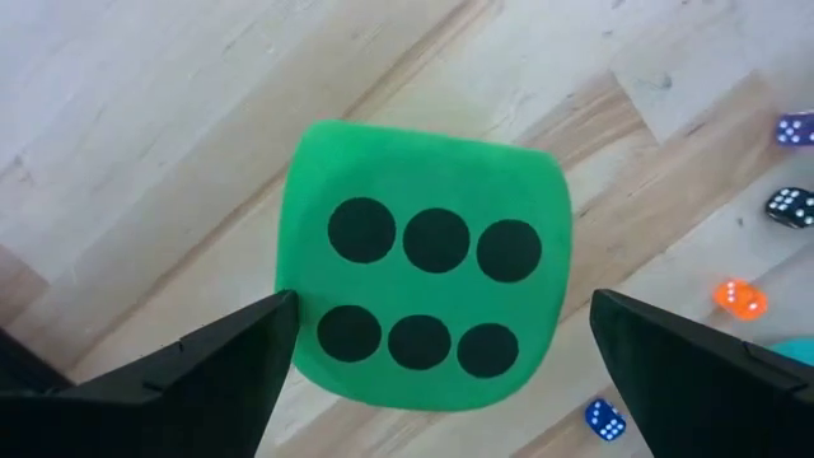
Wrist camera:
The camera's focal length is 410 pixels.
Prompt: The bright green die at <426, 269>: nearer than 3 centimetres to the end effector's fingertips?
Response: Yes.

